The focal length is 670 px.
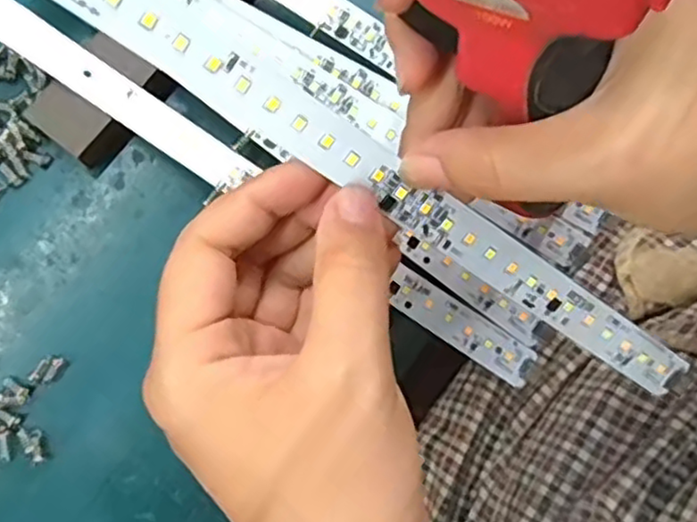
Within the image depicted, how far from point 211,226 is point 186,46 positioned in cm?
5.2

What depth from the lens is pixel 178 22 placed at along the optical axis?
0.168 meters

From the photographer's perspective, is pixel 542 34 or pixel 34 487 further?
pixel 34 487

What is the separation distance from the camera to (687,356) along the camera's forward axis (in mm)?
336

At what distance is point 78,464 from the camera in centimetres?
28.1

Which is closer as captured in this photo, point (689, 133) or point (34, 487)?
point (689, 133)

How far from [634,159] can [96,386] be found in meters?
0.226

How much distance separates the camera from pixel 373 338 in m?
0.178

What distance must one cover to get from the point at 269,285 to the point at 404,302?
0.265 feet

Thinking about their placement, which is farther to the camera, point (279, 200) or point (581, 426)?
point (581, 426)

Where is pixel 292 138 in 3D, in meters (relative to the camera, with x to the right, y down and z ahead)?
(-0.016, -0.036, 0.191)

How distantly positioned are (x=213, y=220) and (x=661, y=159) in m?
0.120

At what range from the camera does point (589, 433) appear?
0.341m

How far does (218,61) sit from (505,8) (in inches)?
2.97

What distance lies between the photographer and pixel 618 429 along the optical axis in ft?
1.110

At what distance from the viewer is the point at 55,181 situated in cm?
29.0

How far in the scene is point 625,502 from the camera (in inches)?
11.88

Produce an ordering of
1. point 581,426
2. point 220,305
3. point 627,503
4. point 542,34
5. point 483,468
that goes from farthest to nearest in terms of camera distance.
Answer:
1. point 483,468
2. point 581,426
3. point 627,503
4. point 220,305
5. point 542,34

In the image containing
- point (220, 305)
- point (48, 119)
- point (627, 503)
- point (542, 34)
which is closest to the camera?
point (542, 34)

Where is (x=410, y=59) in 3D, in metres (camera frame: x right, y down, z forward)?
(0.018, -0.061, 0.199)

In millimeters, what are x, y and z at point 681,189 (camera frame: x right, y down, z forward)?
(82, -19, 171)

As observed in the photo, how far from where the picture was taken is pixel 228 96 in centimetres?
18.1

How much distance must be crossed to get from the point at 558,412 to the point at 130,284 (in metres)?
0.225
